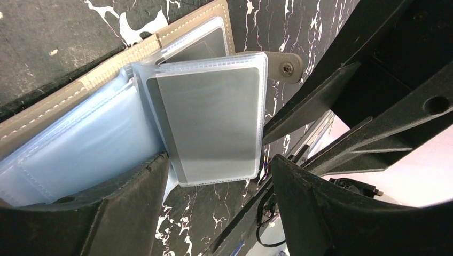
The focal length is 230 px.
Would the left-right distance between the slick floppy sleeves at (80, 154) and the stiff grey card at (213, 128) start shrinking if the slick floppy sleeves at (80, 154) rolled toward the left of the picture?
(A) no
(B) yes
A
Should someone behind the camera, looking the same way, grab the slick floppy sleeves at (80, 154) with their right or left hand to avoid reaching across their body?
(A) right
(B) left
B
